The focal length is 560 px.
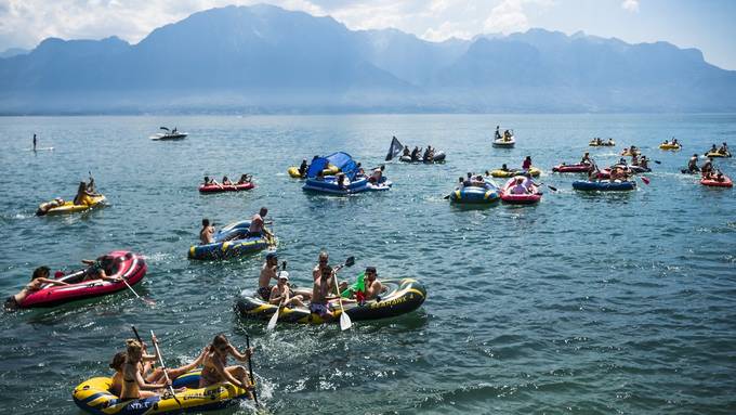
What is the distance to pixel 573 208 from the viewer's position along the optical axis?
3422cm

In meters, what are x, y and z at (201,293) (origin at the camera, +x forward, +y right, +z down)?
(19.72, -5.84, 3.00)

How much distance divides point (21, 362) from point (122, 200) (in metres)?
26.2

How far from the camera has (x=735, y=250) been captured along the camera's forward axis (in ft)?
79.2

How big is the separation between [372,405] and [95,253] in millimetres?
17787

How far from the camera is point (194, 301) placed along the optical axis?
18859mm

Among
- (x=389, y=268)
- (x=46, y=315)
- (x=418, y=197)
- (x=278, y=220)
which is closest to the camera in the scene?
(x=46, y=315)

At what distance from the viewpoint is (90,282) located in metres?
18.8

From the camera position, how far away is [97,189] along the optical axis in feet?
149

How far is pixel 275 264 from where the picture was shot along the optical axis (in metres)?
17.7

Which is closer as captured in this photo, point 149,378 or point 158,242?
point 149,378

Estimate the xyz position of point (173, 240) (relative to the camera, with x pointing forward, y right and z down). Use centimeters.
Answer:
(2744, -950, 159)

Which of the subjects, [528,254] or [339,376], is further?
[528,254]

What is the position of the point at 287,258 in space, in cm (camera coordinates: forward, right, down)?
(2416, -347, 219)

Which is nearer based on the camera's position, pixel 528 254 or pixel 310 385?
pixel 310 385

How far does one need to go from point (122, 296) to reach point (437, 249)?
13177 mm

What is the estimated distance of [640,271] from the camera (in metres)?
21.6

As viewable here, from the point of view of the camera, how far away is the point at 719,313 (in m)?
17.4

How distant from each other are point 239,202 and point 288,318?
2242 centimetres

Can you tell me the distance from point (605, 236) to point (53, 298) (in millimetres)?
23548

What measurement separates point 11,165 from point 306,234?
2102 inches

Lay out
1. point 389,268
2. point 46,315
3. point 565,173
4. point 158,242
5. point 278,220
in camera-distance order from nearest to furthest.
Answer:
1. point 46,315
2. point 389,268
3. point 158,242
4. point 278,220
5. point 565,173

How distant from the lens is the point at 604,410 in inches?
483
